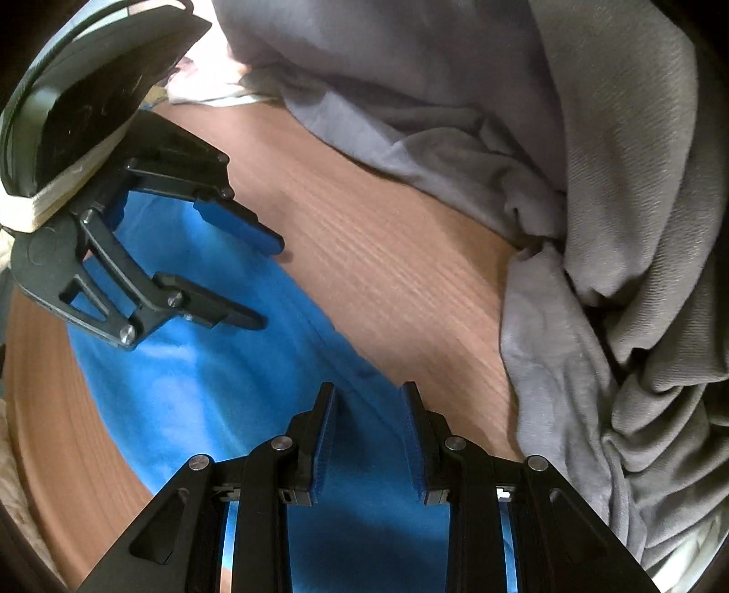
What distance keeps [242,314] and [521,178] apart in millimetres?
185

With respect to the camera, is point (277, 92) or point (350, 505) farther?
point (277, 92)

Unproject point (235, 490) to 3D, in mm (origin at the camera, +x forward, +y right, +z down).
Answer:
(62, -38, 50)

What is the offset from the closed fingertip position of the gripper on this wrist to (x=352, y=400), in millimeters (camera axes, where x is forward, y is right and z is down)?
(4, -9, 5)

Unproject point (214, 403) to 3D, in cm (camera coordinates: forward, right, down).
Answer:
(12.5, -8.0, 4.6)

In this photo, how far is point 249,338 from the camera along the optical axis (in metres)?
0.144

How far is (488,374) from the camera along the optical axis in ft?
0.468

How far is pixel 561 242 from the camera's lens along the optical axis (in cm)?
13.6

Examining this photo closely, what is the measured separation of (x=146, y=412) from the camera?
0.120m

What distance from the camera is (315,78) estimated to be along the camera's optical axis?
228mm

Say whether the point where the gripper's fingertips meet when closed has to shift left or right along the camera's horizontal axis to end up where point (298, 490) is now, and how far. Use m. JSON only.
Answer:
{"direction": "left", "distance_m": 0.020}

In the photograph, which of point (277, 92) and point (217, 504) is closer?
point (217, 504)

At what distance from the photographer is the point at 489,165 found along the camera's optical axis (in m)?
0.171

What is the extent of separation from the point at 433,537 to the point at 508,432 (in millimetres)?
67

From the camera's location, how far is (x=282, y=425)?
0.124m

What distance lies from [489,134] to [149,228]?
278 millimetres

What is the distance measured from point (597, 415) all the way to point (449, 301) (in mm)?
110

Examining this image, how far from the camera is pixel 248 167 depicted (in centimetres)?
22.8

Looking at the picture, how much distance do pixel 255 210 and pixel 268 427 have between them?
0.163m

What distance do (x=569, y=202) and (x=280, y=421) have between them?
0.162m

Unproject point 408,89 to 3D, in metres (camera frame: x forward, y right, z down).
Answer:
(0.186, 0.035, -0.197)

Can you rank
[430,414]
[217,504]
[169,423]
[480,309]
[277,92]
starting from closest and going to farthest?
[217,504], [430,414], [169,423], [480,309], [277,92]

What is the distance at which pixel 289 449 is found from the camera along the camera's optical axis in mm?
74

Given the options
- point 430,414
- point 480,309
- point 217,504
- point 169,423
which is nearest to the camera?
point 217,504

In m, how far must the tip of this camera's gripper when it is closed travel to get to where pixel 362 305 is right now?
0.053

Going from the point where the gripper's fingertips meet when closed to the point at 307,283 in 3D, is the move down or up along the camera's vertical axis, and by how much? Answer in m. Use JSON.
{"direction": "up", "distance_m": 0.056}
